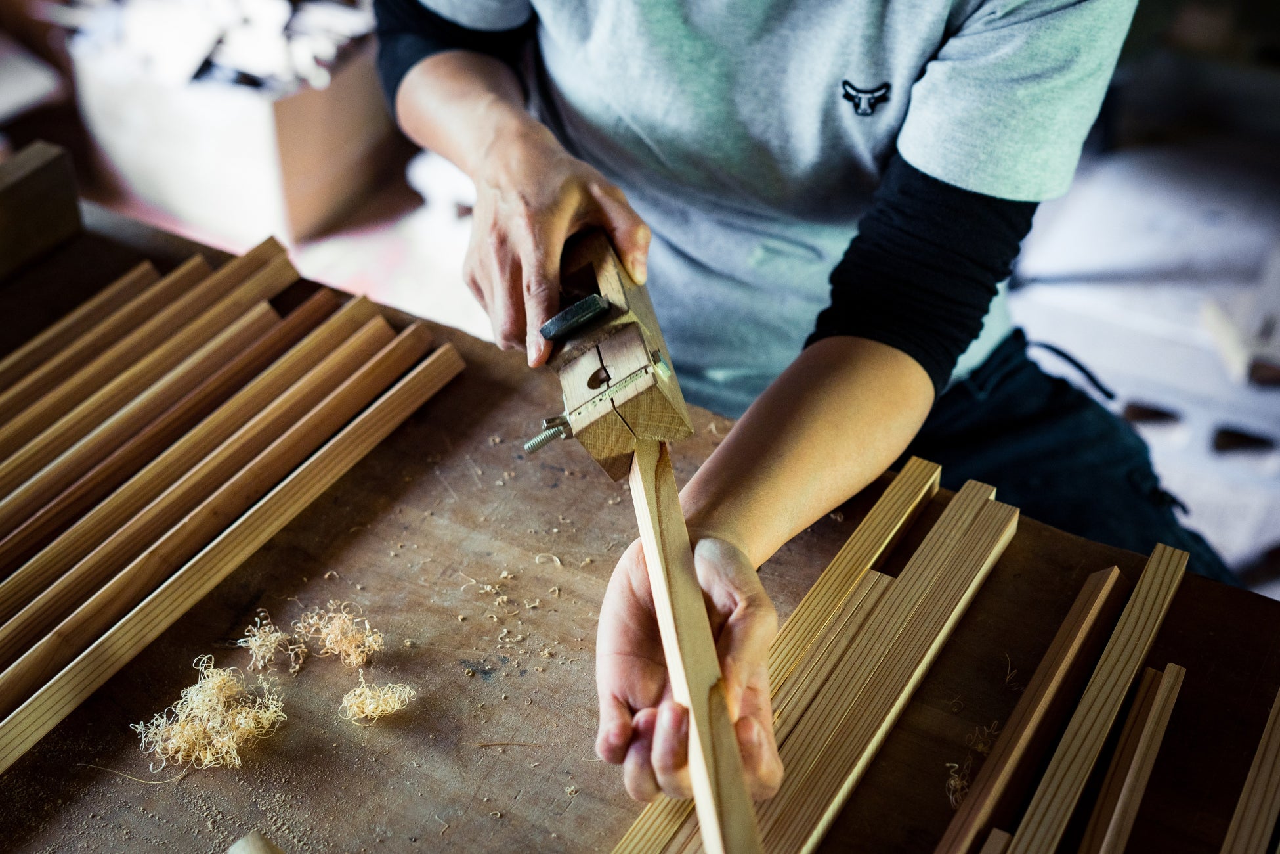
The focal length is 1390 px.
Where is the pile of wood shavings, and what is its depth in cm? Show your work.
Location: (211, 720)
Edge pixels: (142, 749), (278, 692)
Size in the image = √((278 - 142)² + (749 - 692)²) = 147 px
Physical size ≈ 10.0 cm
Depth = focal length · physical size / size in the image = 1390 · 10.0 / 147 = 94.6 cm
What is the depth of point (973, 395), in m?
1.30
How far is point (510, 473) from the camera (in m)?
1.11
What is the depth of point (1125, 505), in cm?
124.2
